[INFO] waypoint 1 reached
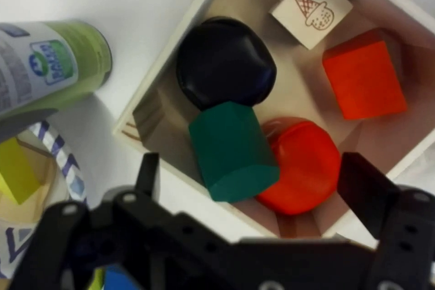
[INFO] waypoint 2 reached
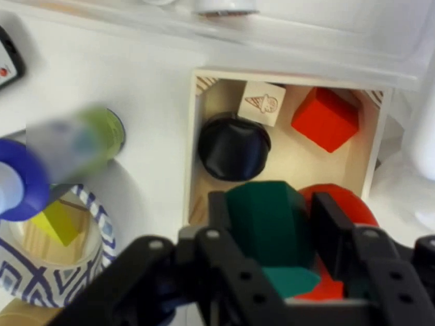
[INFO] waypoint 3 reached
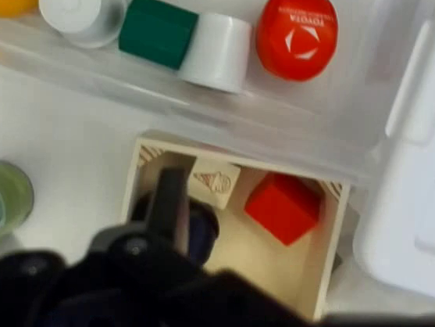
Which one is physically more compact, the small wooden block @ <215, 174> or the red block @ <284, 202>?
The small wooden block
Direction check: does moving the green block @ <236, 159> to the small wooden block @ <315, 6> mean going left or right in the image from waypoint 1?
Right
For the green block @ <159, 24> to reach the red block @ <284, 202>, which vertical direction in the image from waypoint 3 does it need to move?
Down
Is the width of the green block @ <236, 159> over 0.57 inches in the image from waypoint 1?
Yep
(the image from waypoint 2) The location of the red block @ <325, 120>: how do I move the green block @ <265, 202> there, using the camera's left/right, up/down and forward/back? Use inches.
2.7 inches right, 2.1 inches up, 5.1 inches forward
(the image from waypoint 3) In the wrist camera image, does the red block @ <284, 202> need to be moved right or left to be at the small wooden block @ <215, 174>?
Left
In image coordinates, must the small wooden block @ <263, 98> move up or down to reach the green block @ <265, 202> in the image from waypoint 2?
Down
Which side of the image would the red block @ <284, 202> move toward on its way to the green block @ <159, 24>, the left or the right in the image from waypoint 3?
Left
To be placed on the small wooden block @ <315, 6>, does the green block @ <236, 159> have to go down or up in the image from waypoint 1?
Up
